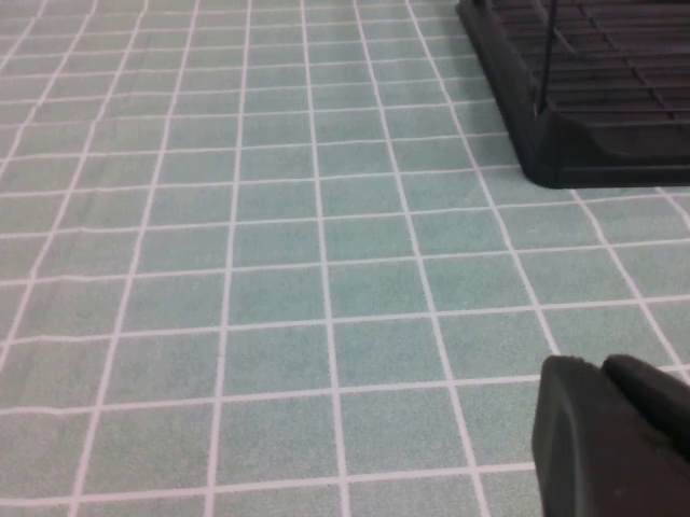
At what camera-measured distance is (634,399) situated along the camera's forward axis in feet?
0.29

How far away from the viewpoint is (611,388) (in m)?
0.09

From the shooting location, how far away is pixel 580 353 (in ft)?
0.93

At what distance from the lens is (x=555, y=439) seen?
103 millimetres

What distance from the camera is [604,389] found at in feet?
0.30

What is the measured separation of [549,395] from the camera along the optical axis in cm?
10.9

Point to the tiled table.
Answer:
[270, 269]
